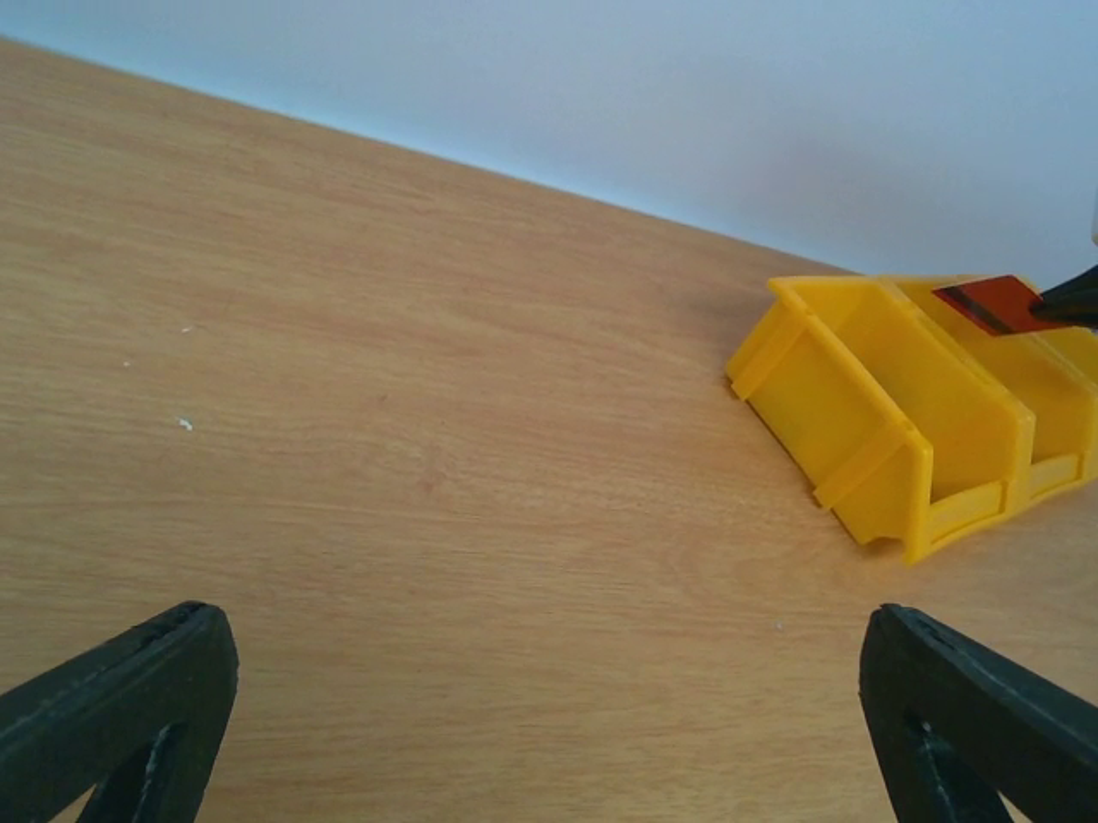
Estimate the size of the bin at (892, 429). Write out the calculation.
True span ≈ 18.7 cm
Edge pixels: (776, 301), (989, 523)
Span in pixels = √((989 - 776)² + (523 - 301)²) = 308 px
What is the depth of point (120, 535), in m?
0.251
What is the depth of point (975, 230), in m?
0.701
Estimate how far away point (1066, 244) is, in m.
0.731
